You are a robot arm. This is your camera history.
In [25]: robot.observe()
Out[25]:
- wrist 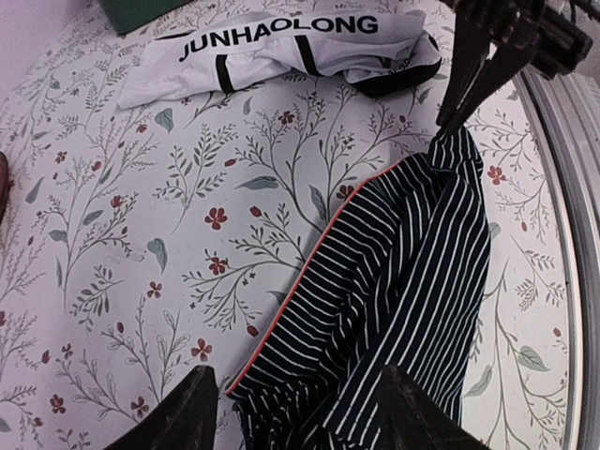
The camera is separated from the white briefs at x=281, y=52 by 25.8 cm.
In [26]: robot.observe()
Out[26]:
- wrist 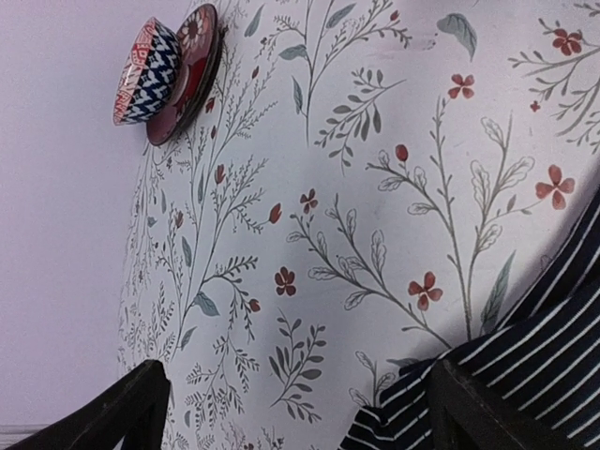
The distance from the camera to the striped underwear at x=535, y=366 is 7.4 cm.
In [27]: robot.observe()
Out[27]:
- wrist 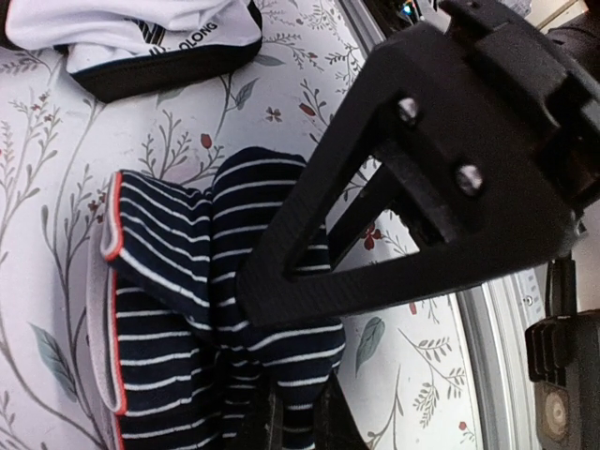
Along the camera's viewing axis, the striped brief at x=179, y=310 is 7.4 cm out.
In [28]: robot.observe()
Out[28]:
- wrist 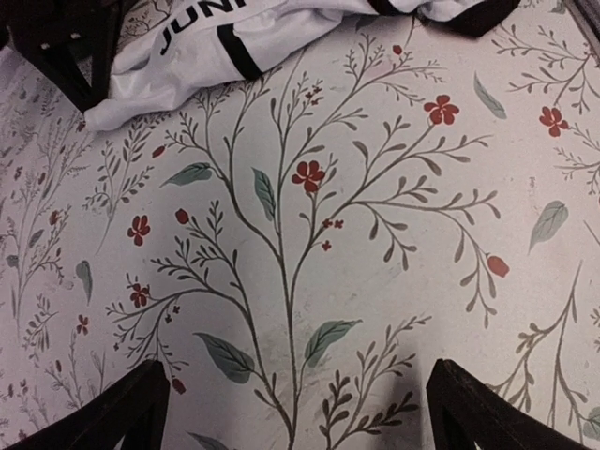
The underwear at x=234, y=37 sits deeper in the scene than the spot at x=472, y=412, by 9.1 cm.
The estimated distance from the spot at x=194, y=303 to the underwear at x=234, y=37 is 14.1 cm.
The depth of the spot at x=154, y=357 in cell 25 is 18.6 cm.
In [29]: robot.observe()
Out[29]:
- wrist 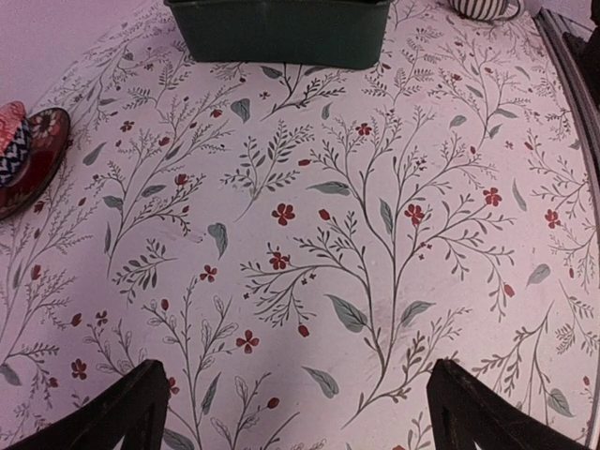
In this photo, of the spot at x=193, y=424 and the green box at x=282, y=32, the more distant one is the green box at x=282, y=32.
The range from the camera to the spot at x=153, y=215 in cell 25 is 23.0 cm.
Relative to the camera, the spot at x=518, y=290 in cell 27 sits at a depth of 23.4 cm.
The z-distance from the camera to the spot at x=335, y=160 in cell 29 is 24.9 cm.
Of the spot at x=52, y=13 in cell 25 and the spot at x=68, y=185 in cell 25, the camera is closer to the spot at x=68, y=185 in cell 25.
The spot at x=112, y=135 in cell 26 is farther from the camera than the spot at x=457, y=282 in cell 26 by 25.9 cm.
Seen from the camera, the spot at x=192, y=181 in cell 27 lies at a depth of 12.8 cm.
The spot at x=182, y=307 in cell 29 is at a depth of 20.2 cm.
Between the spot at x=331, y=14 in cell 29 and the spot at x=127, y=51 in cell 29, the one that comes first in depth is the spot at x=331, y=14 in cell 29.
